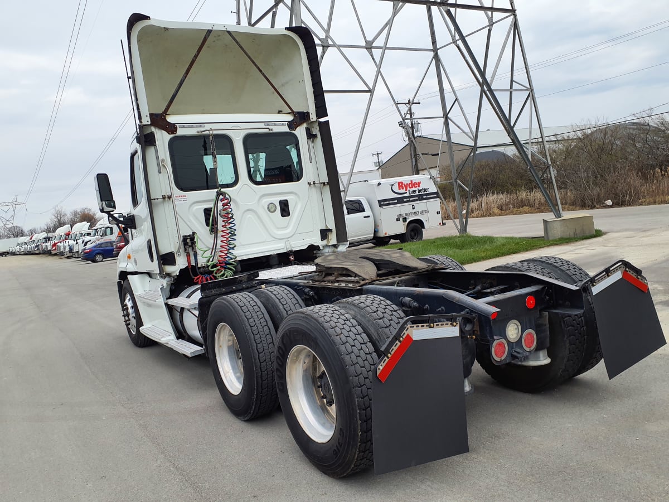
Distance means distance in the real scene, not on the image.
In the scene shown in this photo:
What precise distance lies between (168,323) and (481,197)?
33.1m

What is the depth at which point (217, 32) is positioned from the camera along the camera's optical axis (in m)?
6.11

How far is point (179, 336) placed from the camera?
6.00 metres

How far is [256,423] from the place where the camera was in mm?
4254

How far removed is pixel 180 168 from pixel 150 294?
154cm

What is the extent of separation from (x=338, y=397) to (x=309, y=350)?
42 centimetres

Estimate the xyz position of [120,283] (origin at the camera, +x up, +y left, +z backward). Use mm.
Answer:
(-471, 3147, -7832)

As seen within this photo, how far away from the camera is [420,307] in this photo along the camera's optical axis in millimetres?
3508

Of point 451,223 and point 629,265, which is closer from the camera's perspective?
point 629,265

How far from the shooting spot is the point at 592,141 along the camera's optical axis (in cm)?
2942

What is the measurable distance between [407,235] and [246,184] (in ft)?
45.7

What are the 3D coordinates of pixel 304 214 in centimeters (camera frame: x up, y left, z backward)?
(45, 37, -656)

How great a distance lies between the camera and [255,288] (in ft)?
17.3

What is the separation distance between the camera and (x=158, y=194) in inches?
225

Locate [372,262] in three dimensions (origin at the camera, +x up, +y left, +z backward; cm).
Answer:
(-10, -32, -457)

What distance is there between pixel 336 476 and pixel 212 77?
4958mm

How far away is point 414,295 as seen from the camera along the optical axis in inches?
139

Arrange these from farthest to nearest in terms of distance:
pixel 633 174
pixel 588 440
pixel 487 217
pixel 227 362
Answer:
pixel 487 217
pixel 633 174
pixel 227 362
pixel 588 440

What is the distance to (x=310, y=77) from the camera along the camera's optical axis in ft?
21.4

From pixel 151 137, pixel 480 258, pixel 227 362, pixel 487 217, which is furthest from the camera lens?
pixel 487 217

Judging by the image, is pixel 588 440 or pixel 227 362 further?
pixel 227 362

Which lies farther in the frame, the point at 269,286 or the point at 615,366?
the point at 269,286

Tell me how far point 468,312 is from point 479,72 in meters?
10.7
